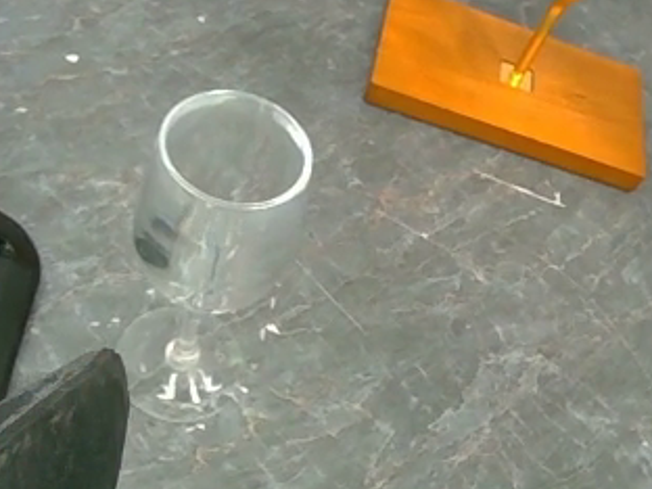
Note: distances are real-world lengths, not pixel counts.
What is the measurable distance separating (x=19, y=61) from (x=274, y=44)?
0.558 ft

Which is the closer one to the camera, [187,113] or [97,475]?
[97,475]

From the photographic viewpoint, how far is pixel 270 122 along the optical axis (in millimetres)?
366

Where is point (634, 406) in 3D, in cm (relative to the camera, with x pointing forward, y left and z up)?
(54.6, -19.3, -10.1)

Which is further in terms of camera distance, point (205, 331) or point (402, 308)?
point (402, 308)

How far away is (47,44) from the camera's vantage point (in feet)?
1.95

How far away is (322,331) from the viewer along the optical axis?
522mm

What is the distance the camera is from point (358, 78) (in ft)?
2.14

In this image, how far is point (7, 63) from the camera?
578 millimetres

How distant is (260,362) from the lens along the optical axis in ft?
1.64

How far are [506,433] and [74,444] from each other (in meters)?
0.42

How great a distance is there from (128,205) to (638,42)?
47.5 centimetres

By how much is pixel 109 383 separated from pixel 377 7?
0.60m

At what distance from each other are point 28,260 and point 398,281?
0.697ft

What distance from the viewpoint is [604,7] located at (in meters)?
0.79

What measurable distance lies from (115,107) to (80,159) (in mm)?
48

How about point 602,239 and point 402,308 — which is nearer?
point 402,308

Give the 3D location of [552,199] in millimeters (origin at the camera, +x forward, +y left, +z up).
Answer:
(633, -162, 32)

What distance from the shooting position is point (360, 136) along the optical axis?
0.62 metres

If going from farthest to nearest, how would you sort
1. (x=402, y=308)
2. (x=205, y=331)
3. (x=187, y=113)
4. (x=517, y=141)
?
(x=517, y=141) → (x=402, y=308) → (x=205, y=331) → (x=187, y=113)

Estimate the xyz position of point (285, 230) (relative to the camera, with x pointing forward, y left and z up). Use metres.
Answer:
(0.357, 0.015, 0.005)

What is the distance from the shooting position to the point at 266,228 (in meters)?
0.35

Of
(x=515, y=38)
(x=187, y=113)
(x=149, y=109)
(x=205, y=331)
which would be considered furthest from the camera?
(x=515, y=38)
